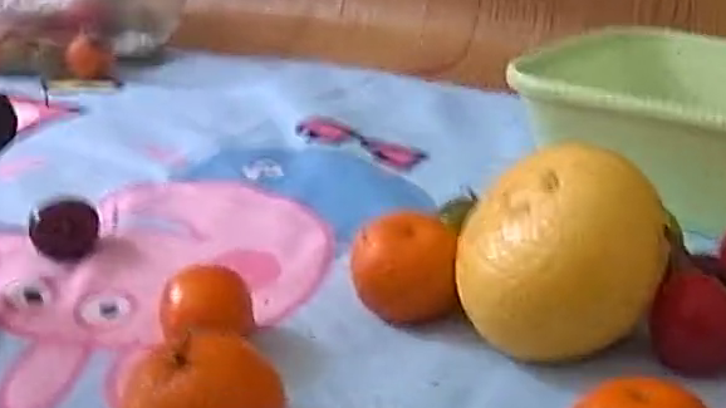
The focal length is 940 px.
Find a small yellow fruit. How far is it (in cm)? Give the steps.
Pixel: (560, 247)
Opposite edges: (511, 355), (612, 153)
Apparent span = sqrt((612 - 511)^2 + (355 - 153)^2) = 226 px
Physical span: about 6.5 cm
Depth = focal length * physical span / apparent span = 940 * 6.5 / 226 = 27.0 cm
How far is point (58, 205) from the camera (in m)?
0.358
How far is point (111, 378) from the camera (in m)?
0.281
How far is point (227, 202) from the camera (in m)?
0.403
